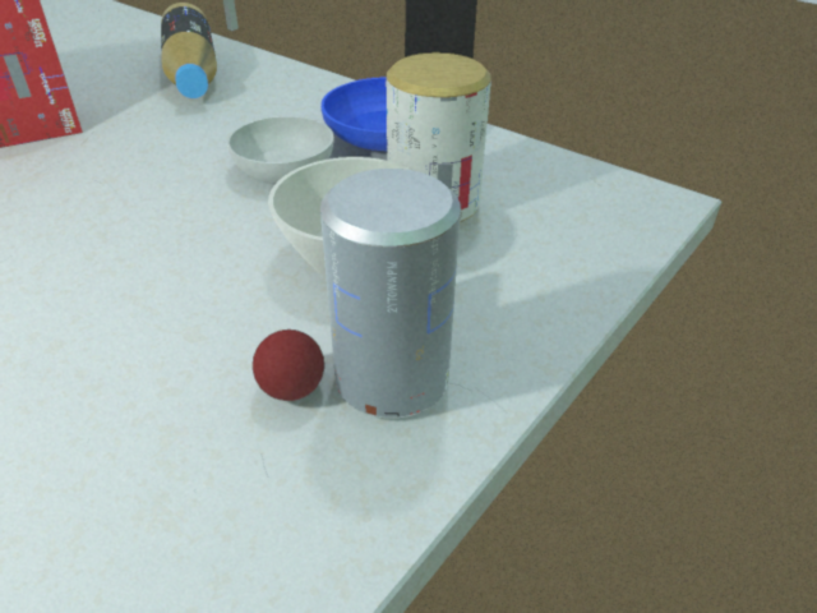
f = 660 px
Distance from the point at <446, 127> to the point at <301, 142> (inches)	7.5
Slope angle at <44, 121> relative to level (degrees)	90
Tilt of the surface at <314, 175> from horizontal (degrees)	71
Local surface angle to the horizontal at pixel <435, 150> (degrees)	90
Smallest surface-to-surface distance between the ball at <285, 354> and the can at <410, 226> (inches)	0.2
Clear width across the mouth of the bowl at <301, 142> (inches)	3.4
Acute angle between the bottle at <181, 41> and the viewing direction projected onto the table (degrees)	17
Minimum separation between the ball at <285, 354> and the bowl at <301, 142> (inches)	7.9
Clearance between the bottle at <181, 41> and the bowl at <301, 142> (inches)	4.3
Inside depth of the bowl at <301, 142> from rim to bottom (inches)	1.0
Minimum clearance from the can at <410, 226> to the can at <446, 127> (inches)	5.0
